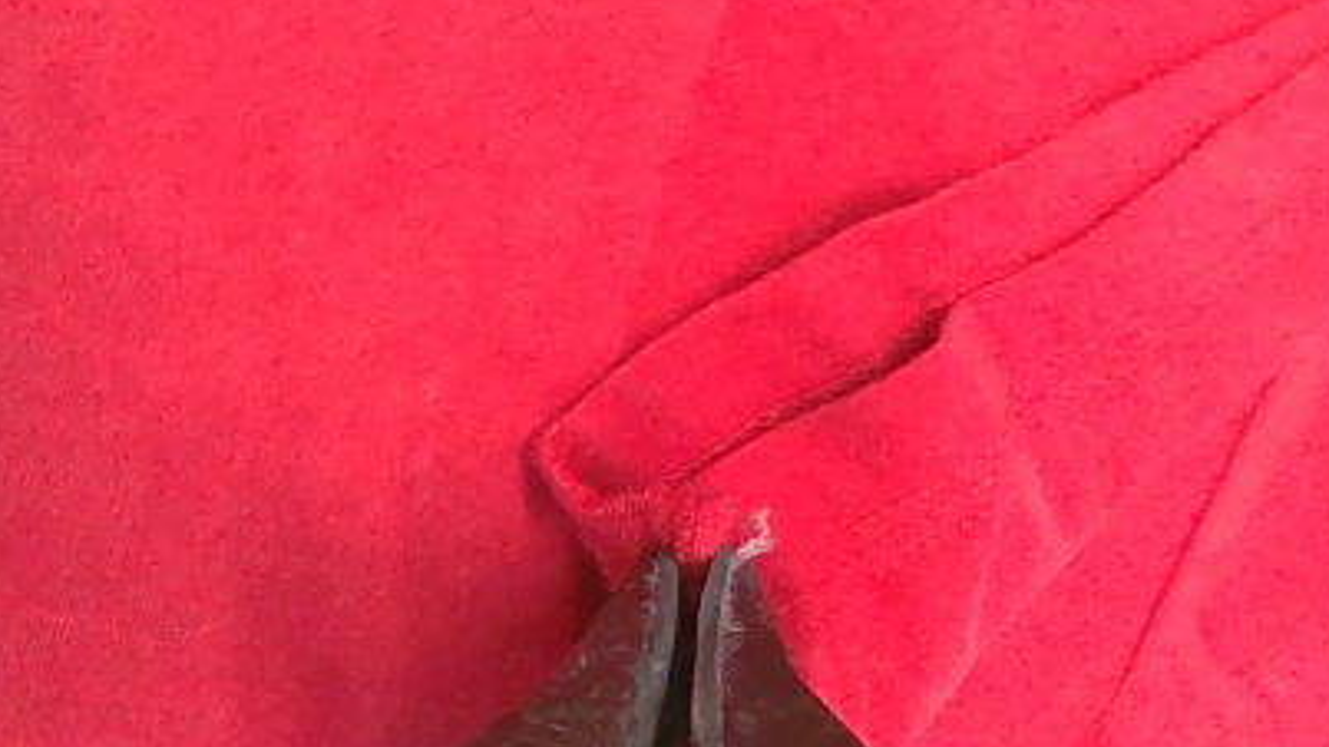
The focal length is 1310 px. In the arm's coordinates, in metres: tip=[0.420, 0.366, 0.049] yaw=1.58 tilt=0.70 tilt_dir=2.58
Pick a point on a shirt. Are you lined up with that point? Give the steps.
Shirt: pixel (322, 38)
Spot straight below the gripper: (638, 531)
Error right in the picture ~ -0.032 m
Error up in the picture ~ 0.060 m
Picture right, in the arm's axes = (cos(yaw), sin(yaw)) = (cos(1.58), sin(1.58)) = (-0.009, 1.000)
Picture up, in the arm's axes = (-sin(yaw), cos(yaw)) = (-1.000, -0.009)
Move = error right * picture right + error up * picture up = -0.032 * (-0.009, 1.000) + 0.060 * (-1.000, -0.009) = (-0.060, -0.033) m
Goal = tip + move = (0.420, 0.366) + (-0.060, -0.033) = (0.360, 0.333) m
Distance to move = sqrt((-0.060)**2 + (-0.033)**2) = 0.068 m
Lined up (within 0.02 m)? 0.068 >= 0.02, so no
